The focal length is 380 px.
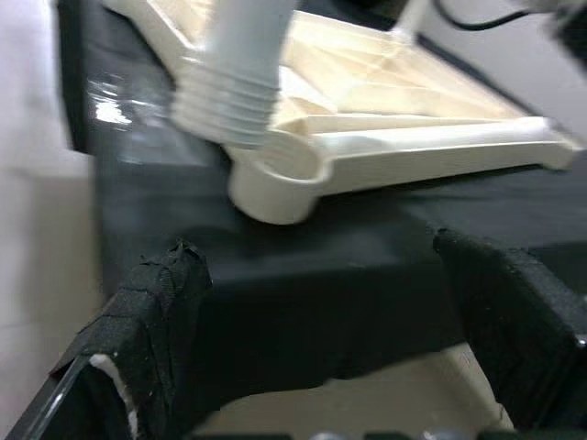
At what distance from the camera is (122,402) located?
0.063 m

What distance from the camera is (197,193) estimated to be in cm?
19.4

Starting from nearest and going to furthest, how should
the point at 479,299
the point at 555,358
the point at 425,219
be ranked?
the point at 555,358 → the point at 479,299 → the point at 425,219

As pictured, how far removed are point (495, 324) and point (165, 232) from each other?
0.442ft

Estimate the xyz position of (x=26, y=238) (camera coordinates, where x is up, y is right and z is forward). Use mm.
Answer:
(-40, -615, 839)

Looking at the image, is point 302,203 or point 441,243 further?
point 302,203

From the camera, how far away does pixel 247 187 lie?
0.185 meters

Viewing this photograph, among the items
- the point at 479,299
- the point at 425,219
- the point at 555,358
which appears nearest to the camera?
the point at 555,358

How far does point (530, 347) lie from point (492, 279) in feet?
0.052

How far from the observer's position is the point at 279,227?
0.634ft

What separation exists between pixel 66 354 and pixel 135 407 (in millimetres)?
15

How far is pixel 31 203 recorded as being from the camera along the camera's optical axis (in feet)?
2.893

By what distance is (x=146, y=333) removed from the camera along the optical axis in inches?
2.68

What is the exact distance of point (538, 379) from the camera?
0.066 meters

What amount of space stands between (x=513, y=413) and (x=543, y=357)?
1.4 cm

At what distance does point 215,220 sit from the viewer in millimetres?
184

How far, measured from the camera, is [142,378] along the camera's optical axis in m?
0.067

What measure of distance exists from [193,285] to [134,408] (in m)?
0.030

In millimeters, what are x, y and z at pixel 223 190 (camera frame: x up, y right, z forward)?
(17, -39, 201)

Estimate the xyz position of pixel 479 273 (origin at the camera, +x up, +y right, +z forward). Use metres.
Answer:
(-0.012, 0.042, 0.084)

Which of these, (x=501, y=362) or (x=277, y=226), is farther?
(x=277, y=226)
